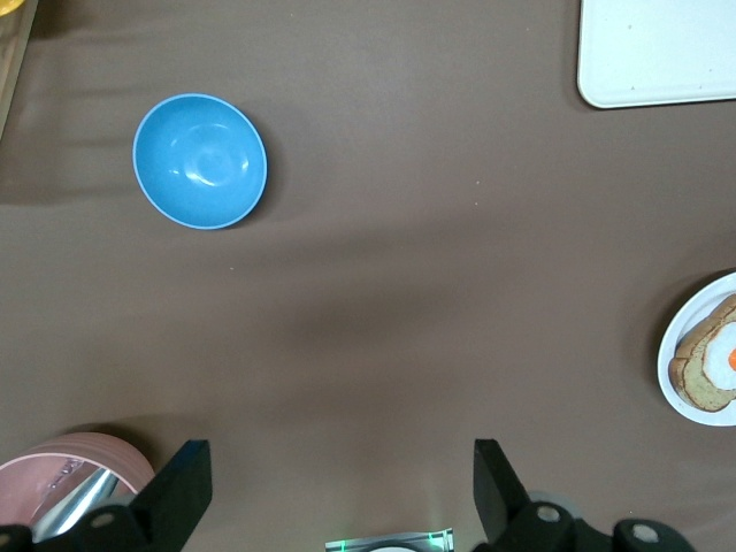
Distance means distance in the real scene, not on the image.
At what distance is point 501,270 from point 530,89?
21.2 cm

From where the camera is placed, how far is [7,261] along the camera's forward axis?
0.530 metres

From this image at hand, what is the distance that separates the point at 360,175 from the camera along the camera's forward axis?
517mm

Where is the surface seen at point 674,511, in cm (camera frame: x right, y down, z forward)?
(46.4, 35.3, 67.7)

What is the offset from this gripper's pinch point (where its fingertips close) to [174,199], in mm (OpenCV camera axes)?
(-205, -151, 320)

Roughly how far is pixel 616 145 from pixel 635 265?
0.501 feet

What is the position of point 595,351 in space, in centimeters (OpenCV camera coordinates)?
(30.0, 9.4, 59.4)

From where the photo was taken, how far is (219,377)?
58.4 centimetres

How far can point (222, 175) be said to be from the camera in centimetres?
50.1

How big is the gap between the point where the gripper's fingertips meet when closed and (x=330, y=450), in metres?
0.491

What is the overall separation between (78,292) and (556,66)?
622mm

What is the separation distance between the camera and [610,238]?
0.551m

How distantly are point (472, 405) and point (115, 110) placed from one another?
566 millimetres

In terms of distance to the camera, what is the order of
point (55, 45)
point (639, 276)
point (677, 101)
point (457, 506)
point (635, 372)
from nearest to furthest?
point (55, 45) < point (677, 101) < point (639, 276) < point (635, 372) < point (457, 506)

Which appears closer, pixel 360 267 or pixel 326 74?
pixel 326 74

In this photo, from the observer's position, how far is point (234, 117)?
1.526 feet

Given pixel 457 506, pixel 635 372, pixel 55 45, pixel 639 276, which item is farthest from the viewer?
pixel 457 506

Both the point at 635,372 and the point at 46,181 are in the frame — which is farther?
the point at 635,372

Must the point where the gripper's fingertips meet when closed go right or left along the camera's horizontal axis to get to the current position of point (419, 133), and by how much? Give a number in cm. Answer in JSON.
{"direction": "right", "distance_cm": 6.5}

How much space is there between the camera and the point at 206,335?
0.566m

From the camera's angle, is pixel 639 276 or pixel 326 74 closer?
pixel 326 74

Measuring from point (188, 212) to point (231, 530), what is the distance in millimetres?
477

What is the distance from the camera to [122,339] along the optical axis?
56.4 cm

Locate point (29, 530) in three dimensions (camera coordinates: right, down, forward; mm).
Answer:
(-78, 57, 101)

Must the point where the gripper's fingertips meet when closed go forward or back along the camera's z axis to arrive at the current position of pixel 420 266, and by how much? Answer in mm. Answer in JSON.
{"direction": "forward", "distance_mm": 386}

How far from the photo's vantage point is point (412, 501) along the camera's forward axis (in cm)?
65.2

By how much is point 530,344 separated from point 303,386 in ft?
1.006
